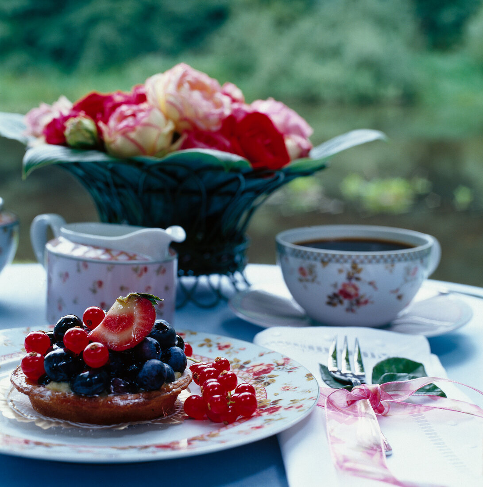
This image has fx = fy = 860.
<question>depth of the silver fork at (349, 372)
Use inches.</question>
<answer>The estimated depth of the silver fork at (349, 372) from the camera is 18.7 inches.</answer>
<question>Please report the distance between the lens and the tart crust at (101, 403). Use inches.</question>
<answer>The z-distance from the camera to the tart crust at (101, 403) is 16.1 inches.</answer>
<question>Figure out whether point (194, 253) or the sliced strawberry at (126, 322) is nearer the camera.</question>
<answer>Of the sliced strawberry at (126, 322) and point (194, 253), the camera is closer to the sliced strawberry at (126, 322).</answer>
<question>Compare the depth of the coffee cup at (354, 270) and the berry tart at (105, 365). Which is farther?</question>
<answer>In terms of distance to the camera, between the coffee cup at (354, 270) and the berry tart at (105, 365) the larger belongs to the coffee cup.</answer>
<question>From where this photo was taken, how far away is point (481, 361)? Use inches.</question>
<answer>In this image, the depth of point (481, 361) is roughly 21.1 inches.</answer>
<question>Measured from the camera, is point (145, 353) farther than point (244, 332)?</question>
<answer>no</answer>
